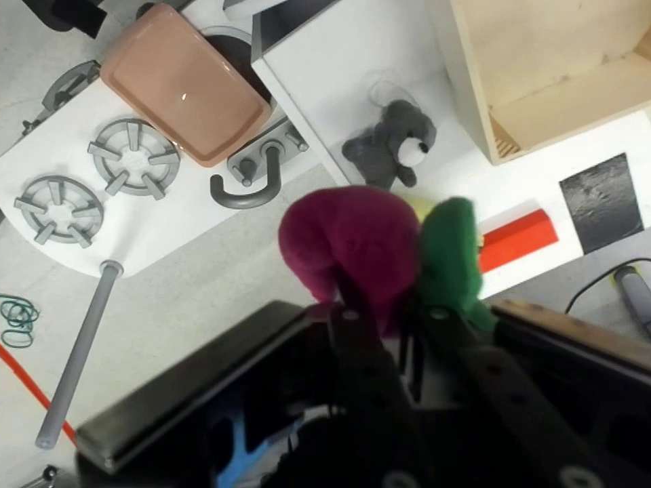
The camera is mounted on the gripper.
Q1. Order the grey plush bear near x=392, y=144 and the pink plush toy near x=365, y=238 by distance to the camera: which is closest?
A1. The pink plush toy, I think.

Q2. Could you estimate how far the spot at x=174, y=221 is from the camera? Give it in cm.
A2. 84.0 cm from the camera.

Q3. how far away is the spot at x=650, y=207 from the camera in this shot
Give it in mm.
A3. Looks like 425 mm.

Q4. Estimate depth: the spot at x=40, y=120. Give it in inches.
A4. Maybe 29.3 in.

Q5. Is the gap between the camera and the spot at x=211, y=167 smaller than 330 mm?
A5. No.

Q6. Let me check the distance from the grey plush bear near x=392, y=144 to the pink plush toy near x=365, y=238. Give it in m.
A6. 0.202 m or so.

